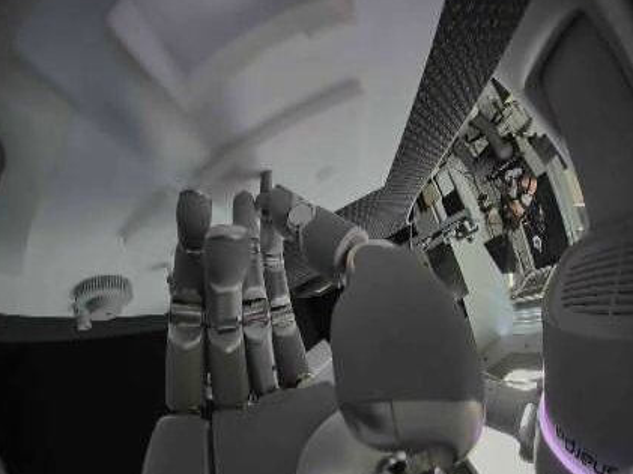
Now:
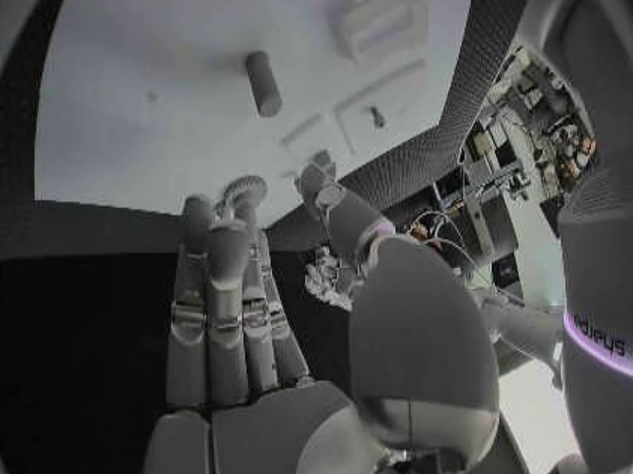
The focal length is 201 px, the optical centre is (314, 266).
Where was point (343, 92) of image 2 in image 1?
[197, 153]
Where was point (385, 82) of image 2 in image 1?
[281, 126]
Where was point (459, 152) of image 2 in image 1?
[408, 212]
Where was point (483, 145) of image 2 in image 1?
[430, 194]
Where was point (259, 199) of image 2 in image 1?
[126, 303]
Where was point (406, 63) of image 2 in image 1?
[322, 88]
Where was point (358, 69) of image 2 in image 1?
[213, 105]
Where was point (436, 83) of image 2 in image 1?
[382, 129]
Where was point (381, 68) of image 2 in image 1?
[265, 98]
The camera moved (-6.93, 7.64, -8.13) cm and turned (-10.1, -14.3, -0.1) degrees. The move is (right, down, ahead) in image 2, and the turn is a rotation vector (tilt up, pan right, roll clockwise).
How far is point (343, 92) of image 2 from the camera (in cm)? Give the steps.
Same point in image 1: (197, 153)
Lens distortion: too large to triangulate
Estimated depth ≈ 17.6 cm
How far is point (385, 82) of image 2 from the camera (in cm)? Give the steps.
Same point in image 1: (281, 126)
Lens distortion: too large to triangulate
Estimated depth ≈ 17.3 cm
